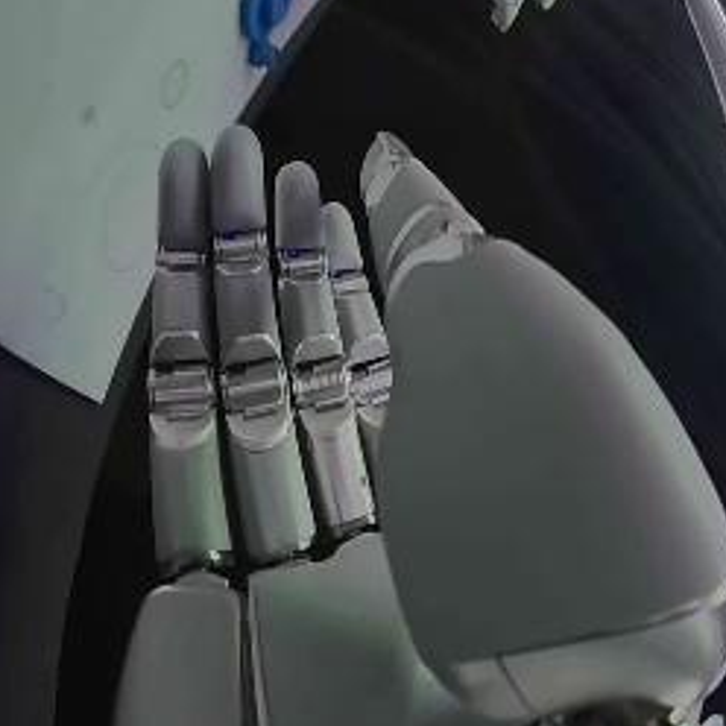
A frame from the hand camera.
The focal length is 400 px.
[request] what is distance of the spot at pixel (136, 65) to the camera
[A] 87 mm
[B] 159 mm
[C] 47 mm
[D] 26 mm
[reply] [B] 159 mm
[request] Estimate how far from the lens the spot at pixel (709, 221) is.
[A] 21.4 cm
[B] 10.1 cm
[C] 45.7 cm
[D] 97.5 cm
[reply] [D] 97.5 cm
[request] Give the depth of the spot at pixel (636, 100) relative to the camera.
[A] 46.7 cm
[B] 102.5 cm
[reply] [B] 102.5 cm
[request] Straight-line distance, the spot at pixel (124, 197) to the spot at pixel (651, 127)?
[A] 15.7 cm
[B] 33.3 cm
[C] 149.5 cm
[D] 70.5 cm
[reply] [C] 149.5 cm
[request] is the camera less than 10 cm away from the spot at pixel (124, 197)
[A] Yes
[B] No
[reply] [B] No
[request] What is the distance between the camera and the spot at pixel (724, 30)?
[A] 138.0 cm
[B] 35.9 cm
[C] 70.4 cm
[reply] [A] 138.0 cm
